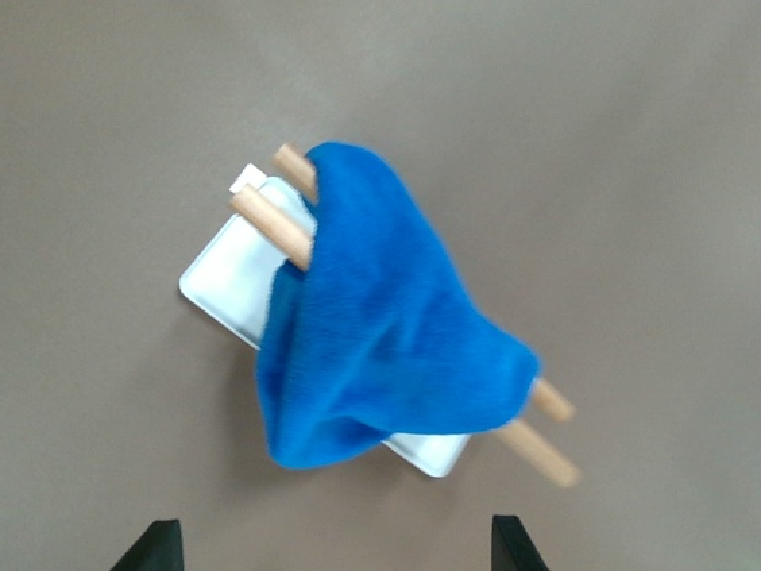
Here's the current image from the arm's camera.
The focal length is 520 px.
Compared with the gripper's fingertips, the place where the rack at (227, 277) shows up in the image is higher.
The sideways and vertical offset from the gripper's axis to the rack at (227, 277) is 3.5in to the left and 3.2in up.
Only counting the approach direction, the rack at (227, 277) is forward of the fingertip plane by 7.8in.
